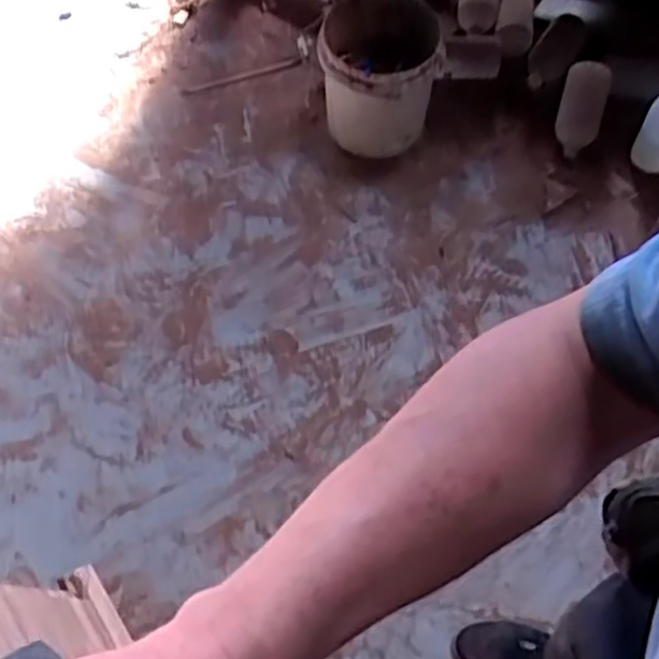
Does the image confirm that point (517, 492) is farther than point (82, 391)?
No

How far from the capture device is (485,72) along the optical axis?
68.57 inches

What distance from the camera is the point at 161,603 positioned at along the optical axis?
1.26m

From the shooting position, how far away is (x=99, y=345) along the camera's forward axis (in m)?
1.48

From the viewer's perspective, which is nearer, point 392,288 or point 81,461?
point 81,461

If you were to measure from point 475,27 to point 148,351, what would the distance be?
1034mm

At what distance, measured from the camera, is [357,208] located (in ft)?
5.36

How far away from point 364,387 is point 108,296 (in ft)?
1.75

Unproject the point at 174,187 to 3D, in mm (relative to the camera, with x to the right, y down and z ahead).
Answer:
(-323, -296, 1611)

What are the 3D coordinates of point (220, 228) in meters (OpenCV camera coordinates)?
(-0.225, -0.209, 1.597)

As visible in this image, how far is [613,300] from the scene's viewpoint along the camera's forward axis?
0.34m

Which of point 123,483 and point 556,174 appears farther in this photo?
point 556,174

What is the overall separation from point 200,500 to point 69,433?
0.27 metres

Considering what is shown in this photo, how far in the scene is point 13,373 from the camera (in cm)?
142.3

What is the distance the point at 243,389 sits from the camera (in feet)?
4.75

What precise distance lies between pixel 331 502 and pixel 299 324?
117.8cm

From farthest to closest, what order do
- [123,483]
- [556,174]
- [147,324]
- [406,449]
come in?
[556,174] > [147,324] > [123,483] > [406,449]

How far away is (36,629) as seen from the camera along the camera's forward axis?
46.0 cm

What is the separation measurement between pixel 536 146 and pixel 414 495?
1.47m

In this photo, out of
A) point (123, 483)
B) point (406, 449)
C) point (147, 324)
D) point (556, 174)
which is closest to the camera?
point (406, 449)

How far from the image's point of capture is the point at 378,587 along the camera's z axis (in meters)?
0.32

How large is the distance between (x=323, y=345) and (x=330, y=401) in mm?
114

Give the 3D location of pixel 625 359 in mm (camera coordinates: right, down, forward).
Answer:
(126, 13, 335)
